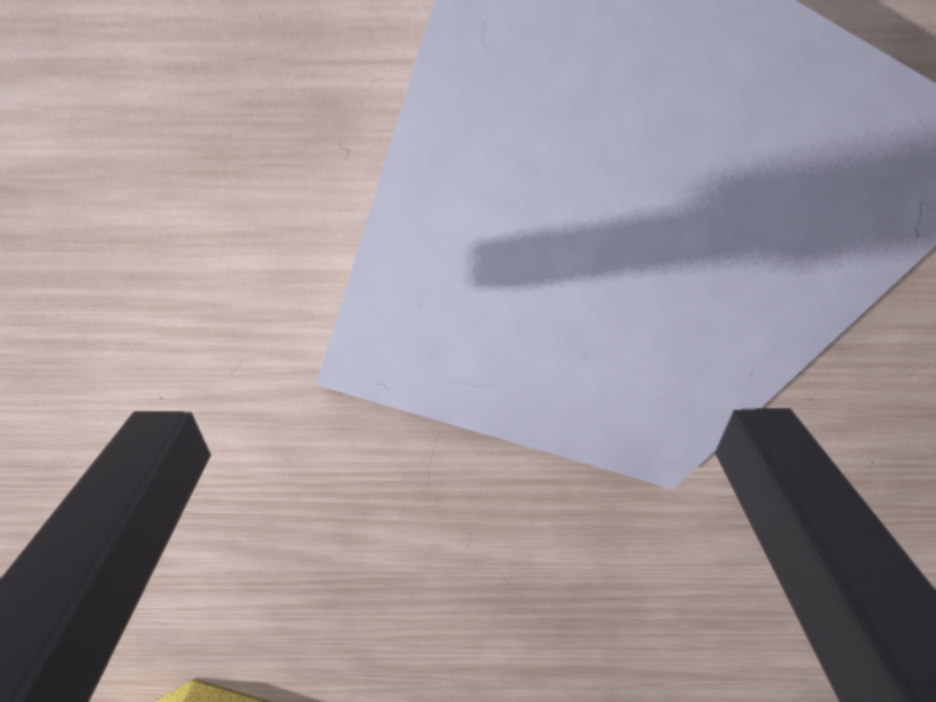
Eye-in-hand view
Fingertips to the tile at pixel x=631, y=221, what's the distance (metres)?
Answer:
The fingertips are 0.053 meters from the tile at pixel x=631, y=221.
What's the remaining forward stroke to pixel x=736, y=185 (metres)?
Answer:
Roughly 0.037 meters ahead of the tips.
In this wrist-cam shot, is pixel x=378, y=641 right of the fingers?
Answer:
no
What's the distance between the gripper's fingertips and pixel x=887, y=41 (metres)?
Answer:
Looks like 0.097 meters.
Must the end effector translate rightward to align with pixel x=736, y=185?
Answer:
yes
